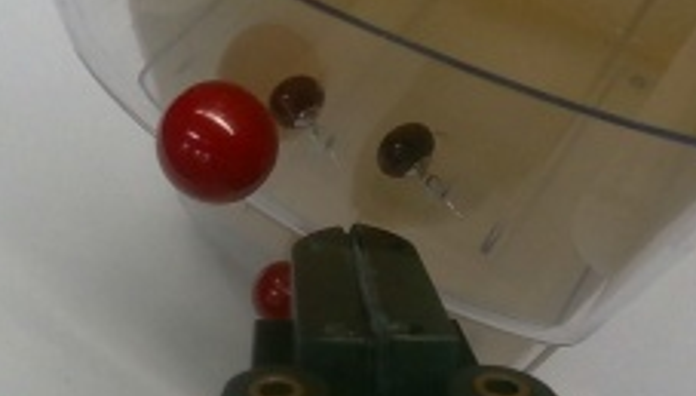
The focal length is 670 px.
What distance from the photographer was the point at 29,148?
25.7cm

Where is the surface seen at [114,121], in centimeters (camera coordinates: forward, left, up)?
(26.6, 9.5, 3.1)

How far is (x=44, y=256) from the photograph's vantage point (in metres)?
0.23

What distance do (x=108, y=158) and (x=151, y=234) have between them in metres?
0.04

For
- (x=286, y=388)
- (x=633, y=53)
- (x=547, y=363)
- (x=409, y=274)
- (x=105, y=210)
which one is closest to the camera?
(x=286, y=388)

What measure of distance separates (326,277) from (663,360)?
0.575ft

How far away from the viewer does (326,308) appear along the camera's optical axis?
0.289ft

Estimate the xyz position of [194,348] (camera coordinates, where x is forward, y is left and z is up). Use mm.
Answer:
(219, 52, -51)

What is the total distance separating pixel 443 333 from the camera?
0.08m

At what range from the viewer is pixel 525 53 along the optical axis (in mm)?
268

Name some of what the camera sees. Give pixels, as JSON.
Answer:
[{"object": "translucent smoky-beige plastic tray", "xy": [498, 108]}, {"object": "glossy red round knob", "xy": [216, 145]}]

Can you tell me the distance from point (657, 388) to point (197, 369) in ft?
0.50

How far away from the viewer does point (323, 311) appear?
87mm

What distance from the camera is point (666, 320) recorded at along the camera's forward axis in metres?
0.24

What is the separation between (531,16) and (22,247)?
0.22 metres

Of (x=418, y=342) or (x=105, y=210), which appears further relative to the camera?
(x=105, y=210)

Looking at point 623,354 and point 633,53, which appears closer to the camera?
point 623,354

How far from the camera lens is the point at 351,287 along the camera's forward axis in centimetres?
9.4
